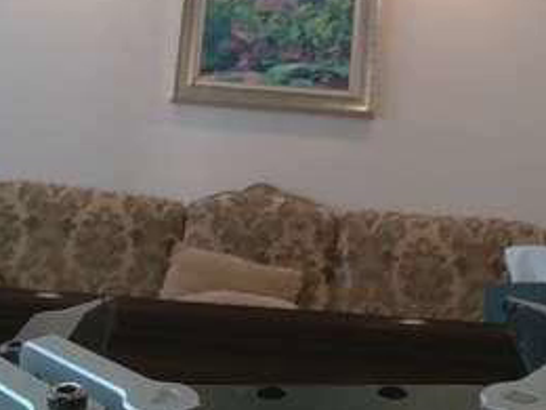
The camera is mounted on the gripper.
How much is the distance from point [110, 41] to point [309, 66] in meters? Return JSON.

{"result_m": 0.8}

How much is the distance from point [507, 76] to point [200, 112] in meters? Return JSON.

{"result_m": 1.2}

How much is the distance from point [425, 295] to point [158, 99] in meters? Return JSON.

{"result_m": 1.3}

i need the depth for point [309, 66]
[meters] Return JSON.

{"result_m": 3.3}

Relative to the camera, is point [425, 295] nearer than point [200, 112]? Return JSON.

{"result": true}

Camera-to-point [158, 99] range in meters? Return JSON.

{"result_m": 3.2}

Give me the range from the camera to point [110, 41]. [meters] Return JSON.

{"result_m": 3.3}

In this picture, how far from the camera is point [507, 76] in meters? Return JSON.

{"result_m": 3.3}

